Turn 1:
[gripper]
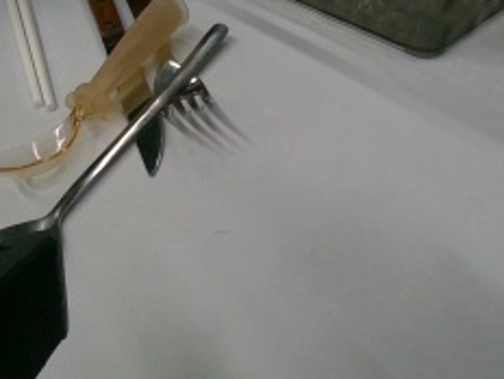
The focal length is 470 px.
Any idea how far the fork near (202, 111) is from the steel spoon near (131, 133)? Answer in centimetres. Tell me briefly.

3.3 cm

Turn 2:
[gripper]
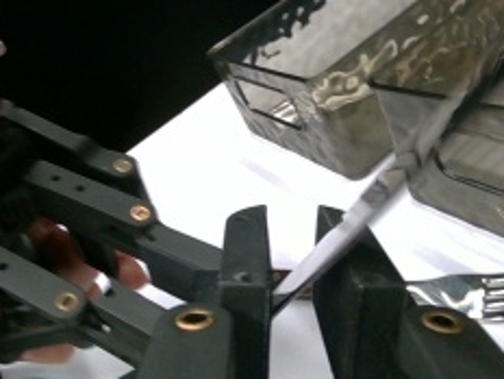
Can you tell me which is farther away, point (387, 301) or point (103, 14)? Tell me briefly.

The more distant is point (103, 14).

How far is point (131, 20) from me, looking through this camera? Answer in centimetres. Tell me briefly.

Point (131, 20) sits about 91.0 cm away.

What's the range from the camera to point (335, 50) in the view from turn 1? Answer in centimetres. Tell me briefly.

The depth is 23.3 cm.

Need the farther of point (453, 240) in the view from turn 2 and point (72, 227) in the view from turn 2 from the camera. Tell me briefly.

Point (453, 240) in the view from turn 2 is further.

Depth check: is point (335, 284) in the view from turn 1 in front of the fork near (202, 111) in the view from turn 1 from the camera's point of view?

yes

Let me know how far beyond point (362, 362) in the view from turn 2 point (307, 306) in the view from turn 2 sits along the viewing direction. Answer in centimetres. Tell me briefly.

I'd say 16.8 cm.

